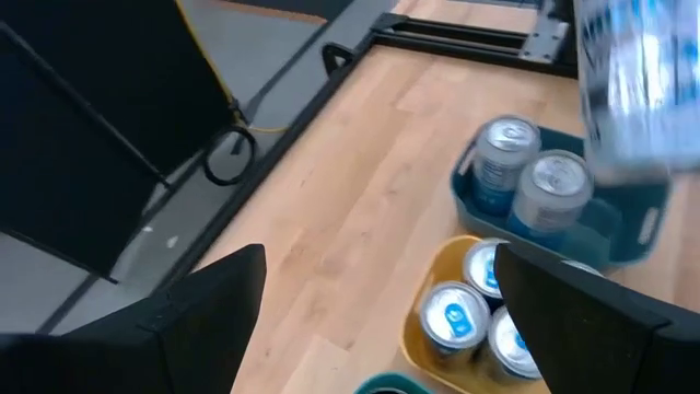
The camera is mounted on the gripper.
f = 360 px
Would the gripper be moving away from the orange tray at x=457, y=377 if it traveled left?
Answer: yes
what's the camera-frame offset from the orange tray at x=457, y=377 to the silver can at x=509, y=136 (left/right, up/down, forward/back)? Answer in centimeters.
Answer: 5.9 right, 24.9 up, 1.6 forward
